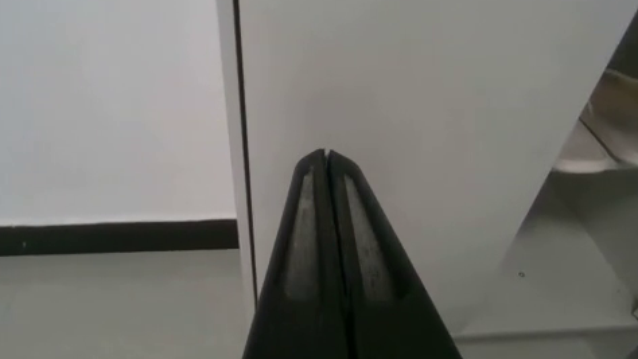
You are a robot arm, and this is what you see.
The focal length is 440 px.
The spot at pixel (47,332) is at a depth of 23.8 inches.
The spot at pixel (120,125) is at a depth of 22.0 inches.
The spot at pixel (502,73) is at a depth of 10.7 inches.
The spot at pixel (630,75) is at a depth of 21.7 inches.
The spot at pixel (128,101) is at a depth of 21.1 inches.
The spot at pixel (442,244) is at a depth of 14.8 inches.
